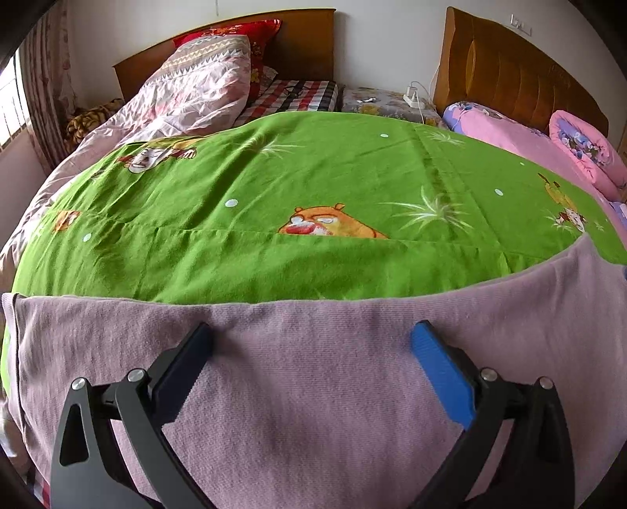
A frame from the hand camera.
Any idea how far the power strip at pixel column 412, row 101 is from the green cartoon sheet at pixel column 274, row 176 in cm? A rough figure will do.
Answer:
113 cm
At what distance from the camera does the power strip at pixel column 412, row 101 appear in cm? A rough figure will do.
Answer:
92 cm
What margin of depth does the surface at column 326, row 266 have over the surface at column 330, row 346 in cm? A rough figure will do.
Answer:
4 cm
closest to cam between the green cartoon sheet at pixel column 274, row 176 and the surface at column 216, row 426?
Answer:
the surface at column 216, row 426
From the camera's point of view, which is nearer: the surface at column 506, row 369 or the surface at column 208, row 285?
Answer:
the surface at column 506, row 369
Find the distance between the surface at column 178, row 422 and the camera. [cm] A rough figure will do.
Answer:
8 cm
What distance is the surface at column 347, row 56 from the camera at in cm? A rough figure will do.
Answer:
96 cm
